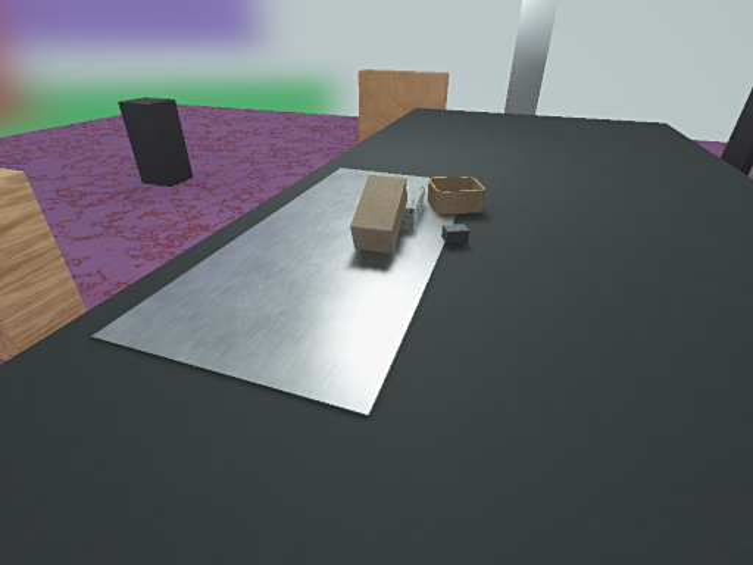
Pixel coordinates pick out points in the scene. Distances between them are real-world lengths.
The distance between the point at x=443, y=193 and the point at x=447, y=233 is 10.0 cm.
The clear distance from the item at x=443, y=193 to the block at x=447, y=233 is 7.5 cm.
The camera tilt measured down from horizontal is 32 deg.
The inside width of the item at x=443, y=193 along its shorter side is 6.1 cm.
